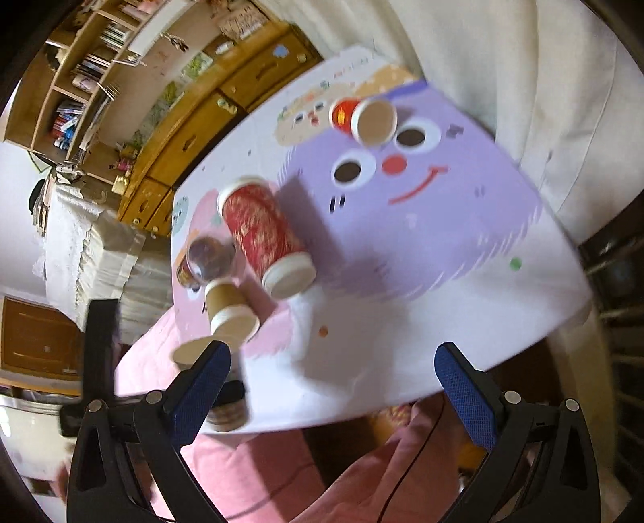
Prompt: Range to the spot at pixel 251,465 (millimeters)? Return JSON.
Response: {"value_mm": 534}

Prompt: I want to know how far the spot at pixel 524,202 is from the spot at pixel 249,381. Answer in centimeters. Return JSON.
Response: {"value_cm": 47.0}

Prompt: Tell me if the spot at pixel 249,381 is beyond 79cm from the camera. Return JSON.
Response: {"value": false}

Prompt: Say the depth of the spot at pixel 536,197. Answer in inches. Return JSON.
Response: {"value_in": 8.2}

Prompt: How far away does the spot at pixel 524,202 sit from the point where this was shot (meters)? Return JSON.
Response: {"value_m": 0.218}

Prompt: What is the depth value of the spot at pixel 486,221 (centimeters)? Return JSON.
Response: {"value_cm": 24.1}

